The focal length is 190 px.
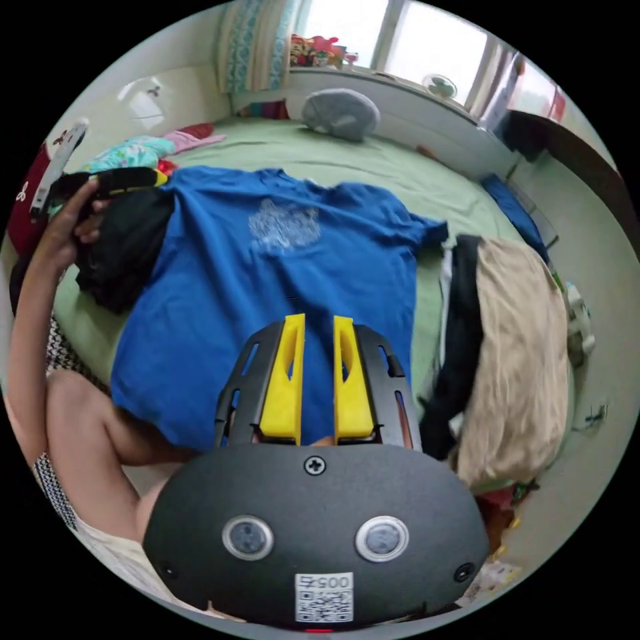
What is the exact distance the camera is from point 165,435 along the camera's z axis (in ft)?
0.56

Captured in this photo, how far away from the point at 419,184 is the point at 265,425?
770 mm

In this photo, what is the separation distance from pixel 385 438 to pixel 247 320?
202 mm

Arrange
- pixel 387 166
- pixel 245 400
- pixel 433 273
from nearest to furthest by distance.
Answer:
pixel 245 400, pixel 433 273, pixel 387 166

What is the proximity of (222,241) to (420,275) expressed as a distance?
32.5 centimetres

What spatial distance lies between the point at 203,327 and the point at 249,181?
0.33 metres

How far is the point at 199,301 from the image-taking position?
0.22 m

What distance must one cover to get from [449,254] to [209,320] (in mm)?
414

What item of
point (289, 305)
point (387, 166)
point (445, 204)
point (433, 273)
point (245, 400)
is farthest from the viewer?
point (387, 166)

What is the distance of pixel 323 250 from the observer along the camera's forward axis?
0.28m

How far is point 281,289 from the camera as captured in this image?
0.24m

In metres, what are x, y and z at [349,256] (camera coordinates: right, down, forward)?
(0.048, -0.105, 0.277)

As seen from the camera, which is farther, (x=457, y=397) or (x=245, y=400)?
(x=457, y=397)

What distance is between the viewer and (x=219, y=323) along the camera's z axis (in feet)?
0.70

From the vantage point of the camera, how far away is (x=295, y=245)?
27.7cm

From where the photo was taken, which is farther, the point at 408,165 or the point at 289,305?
the point at 408,165

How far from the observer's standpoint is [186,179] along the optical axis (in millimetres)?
275

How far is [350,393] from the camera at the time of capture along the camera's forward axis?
72 millimetres

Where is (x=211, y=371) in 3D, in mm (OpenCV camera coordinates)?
(-124, 55, 193)

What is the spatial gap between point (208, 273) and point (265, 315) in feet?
0.37

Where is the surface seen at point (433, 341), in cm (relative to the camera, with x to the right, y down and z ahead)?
(16.2, 2.4, 23.3)

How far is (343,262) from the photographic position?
27.1 centimetres

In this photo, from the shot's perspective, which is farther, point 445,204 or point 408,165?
point 408,165
